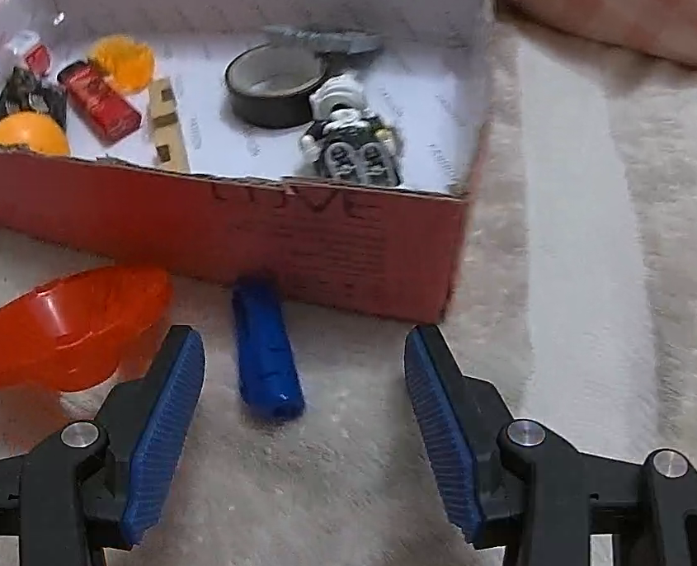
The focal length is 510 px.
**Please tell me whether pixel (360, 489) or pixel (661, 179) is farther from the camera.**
pixel (661, 179)

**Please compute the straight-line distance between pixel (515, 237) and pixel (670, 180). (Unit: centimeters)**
about 8.4 cm

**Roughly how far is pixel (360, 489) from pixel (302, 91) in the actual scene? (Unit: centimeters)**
about 15.0 cm

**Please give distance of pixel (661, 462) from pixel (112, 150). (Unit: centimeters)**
about 22.6 cm

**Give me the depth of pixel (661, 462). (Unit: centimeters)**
about 7.2 cm

